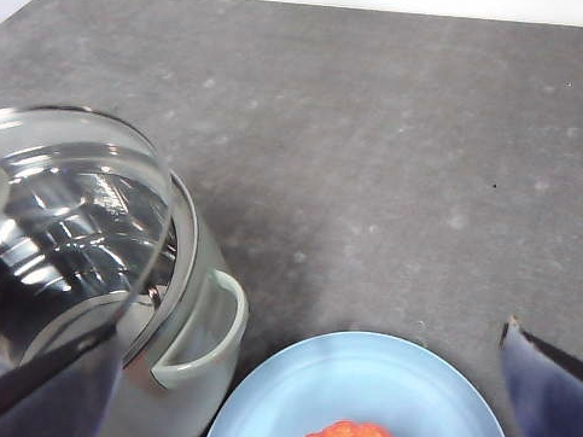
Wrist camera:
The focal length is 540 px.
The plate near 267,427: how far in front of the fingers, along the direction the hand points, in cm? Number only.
19.5
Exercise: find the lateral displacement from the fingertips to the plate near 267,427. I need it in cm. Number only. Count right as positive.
-3.2
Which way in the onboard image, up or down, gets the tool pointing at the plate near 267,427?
down
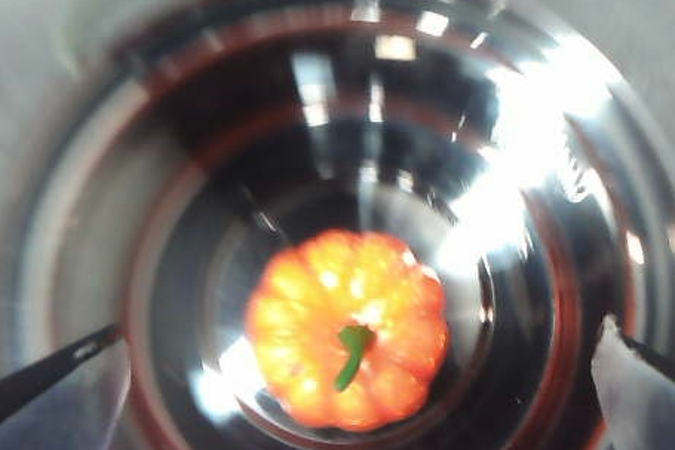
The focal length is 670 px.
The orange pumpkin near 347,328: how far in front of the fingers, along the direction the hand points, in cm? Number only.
9.3
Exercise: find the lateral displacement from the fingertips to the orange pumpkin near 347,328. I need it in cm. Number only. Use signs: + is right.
-0.5
